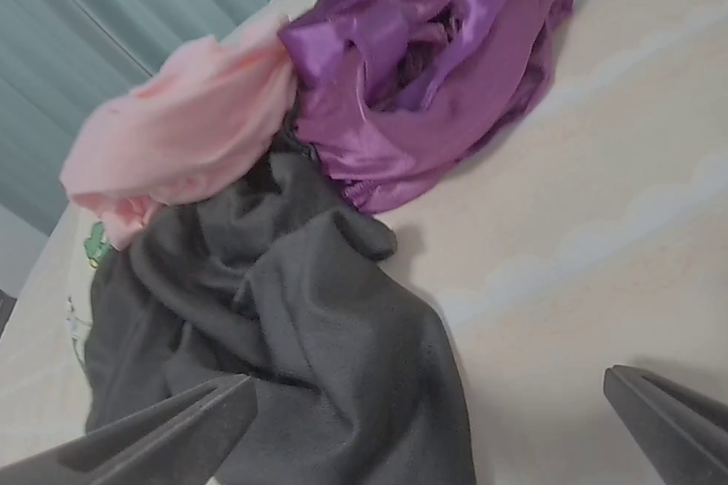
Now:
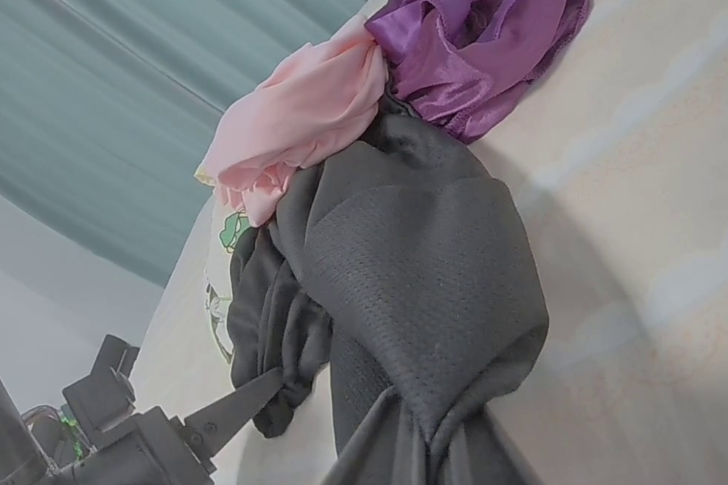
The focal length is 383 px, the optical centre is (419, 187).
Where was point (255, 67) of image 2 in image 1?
[178, 19]
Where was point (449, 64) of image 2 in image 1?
[362, 133]
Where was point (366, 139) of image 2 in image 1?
[248, 179]
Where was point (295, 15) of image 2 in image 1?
out of view
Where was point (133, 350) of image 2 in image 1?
[8, 303]
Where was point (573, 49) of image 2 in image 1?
[519, 135]
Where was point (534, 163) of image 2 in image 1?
[443, 285]
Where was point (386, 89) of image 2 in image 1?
[285, 123]
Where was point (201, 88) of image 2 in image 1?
[118, 32]
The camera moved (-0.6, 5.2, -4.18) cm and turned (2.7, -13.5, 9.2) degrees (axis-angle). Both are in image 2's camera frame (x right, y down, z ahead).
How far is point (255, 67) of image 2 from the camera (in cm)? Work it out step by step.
Same point in image 1: (178, 19)
Lens distortion: too large to triangulate
Estimated depth ≈ 154.3 cm
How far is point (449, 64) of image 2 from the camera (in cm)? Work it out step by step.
Same point in image 1: (362, 133)
Lens distortion: small
With the camera's turn undone = (362, 133) rotated by (-2.7, 13.5, -9.2) degrees = (446, 154)
Parallax in y = 154 − 64 = 90 px
Pixels from centre = 154 − 187 = -33 px
Depth = (focal length × move down − pixels from centre × move ahead) ÷ parallax = (383 × 5.2 − (-33) × (-4.18)) ÷ 90 = (1991.6 − 137.94) ÷ 90 = 1853.66 ÷ 90 = 20.6 cm
